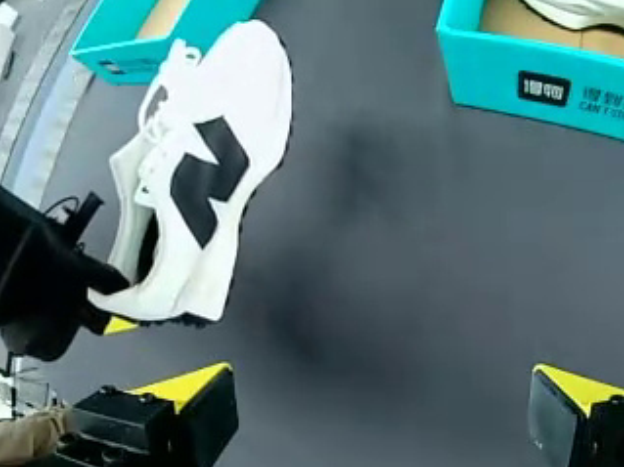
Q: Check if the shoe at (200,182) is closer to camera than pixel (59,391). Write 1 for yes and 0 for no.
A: 1
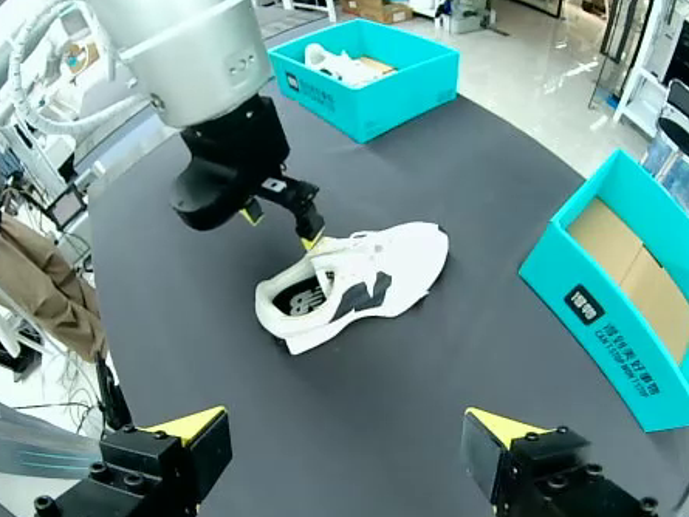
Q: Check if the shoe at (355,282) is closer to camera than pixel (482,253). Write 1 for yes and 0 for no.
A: 1
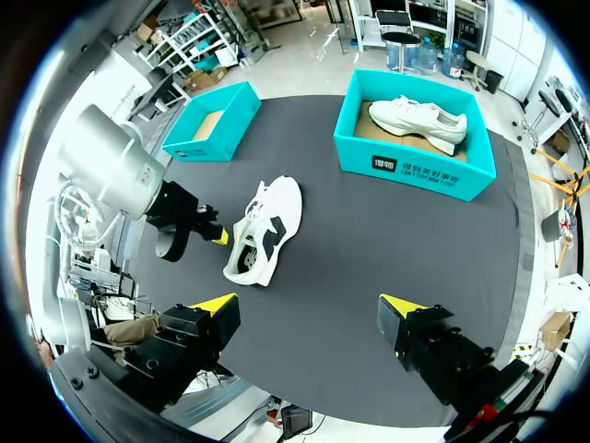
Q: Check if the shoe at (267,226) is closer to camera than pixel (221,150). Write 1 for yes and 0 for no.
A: 1
